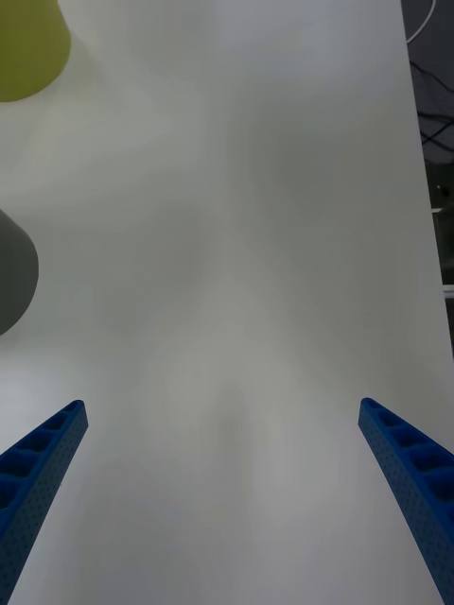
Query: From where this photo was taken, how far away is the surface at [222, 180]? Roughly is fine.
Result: About 0.43 m
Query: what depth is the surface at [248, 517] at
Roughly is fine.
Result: About 0.35 m
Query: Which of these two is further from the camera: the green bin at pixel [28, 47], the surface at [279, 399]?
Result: The green bin at pixel [28, 47]
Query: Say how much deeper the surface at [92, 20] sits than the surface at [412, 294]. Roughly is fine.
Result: About 0.11 m
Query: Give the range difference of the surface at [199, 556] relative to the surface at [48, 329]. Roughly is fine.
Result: About -0.06 m
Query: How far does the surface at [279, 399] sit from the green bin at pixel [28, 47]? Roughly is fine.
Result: About 0.49 m
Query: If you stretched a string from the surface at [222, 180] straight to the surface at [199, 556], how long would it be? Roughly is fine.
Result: About 0.39 m
